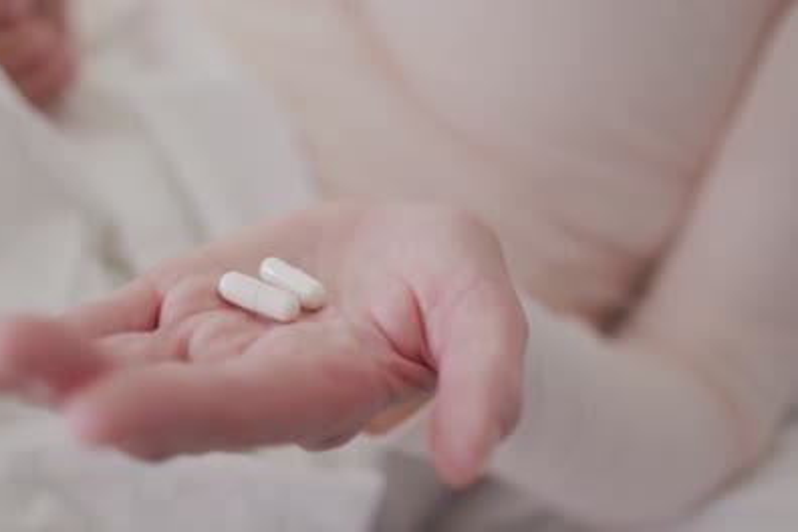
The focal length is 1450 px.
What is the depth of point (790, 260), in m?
0.45
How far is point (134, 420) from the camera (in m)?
0.25
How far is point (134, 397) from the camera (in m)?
0.25
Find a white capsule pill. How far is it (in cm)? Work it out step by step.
Pixel: (258, 297)
Edges: (218, 281), (299, 313)
Span in pixels = sqrt((299 - 218)^2 + (313 - 281)^2) = 87 px
Actual span: about 1.9 cm
Depth = focal length * actual span / span in pixels = 1450 * 1.9 / 87 = 31.7 cm
